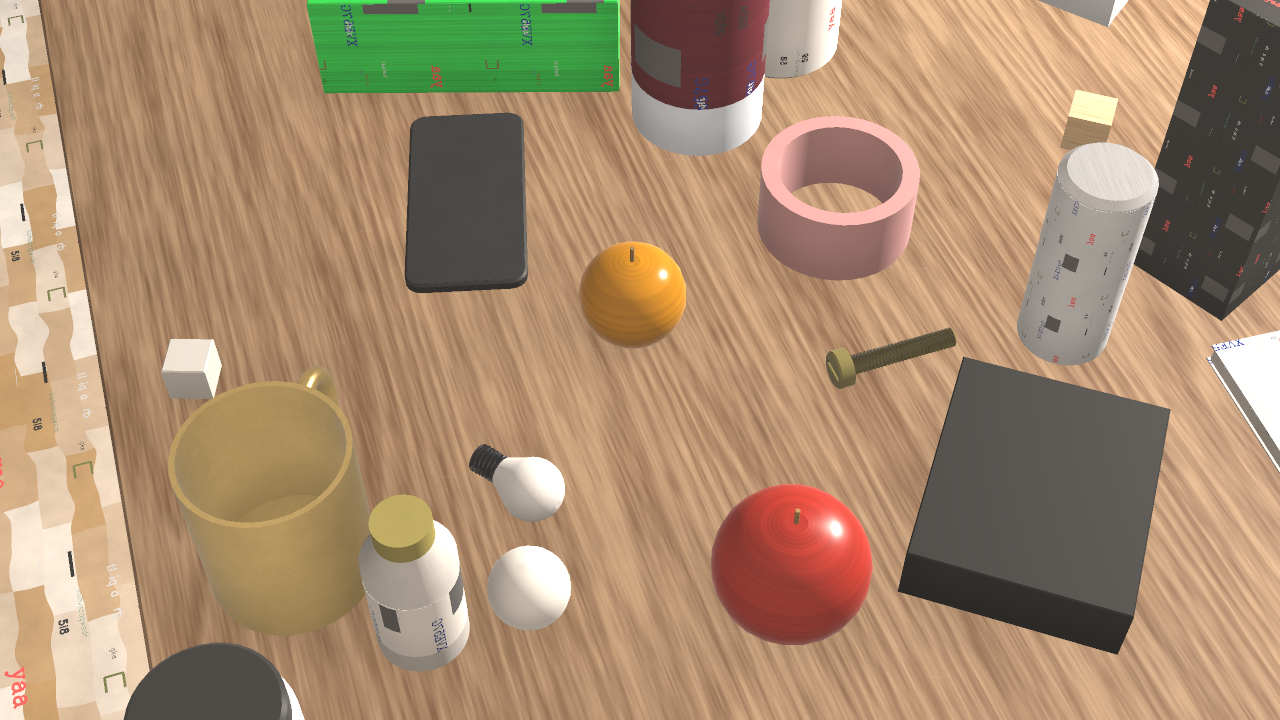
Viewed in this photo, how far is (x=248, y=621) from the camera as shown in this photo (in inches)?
32.58

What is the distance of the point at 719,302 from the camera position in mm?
980

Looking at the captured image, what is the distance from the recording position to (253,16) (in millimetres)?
1159

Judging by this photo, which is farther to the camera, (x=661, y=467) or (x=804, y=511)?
(x=661, y=467)

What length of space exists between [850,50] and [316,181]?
0.381 meters

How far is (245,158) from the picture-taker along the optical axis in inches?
41.87

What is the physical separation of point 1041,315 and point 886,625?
0.694ft

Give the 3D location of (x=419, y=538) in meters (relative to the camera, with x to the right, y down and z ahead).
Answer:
(-0.103, 0.083, 0.751)

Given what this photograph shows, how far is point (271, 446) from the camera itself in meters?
0.849

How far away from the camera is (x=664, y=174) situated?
3.451 feet

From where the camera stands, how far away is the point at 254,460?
33.55 inches

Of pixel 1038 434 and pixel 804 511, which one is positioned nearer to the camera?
pixel 804 511

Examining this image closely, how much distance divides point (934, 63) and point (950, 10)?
62mm

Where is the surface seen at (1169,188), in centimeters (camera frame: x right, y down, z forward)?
(30.9, -10.0, 94.2)

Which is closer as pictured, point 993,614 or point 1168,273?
point 993,614

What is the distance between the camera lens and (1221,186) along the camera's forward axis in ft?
2.990
